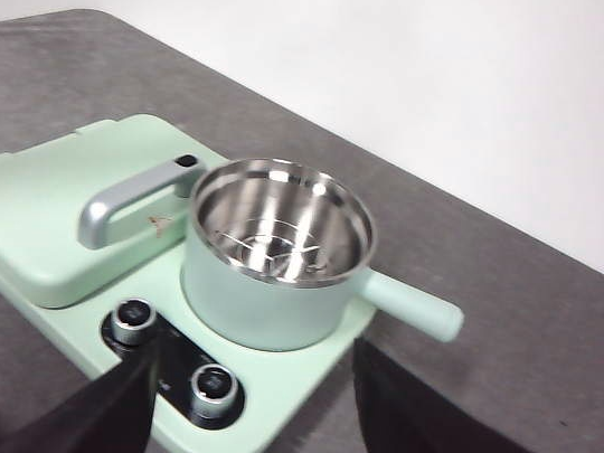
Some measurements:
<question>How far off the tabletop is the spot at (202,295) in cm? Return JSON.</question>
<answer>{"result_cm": 8.5}</answer>
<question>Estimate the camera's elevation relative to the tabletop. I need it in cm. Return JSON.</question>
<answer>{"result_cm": 39.5}</answer>
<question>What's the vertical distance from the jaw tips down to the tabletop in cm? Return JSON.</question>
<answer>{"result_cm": 29.3}</answer>
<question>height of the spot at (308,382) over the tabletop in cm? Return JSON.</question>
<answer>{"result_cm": 5.5}</answer>
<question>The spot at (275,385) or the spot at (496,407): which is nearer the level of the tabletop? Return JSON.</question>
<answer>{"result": "spot at (496,407)"}</answer>
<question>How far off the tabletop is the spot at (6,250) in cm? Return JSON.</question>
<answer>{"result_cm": 8.7}</answer>
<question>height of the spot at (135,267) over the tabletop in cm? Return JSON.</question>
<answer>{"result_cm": 5.7}</answer>
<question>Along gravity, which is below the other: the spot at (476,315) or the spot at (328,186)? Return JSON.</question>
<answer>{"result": "spot at (476,315)"}</answer>
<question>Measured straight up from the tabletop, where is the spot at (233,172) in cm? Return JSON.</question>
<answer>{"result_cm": 14.7}</answer>
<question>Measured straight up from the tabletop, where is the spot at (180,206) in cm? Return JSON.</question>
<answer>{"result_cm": 9.2}</answer>
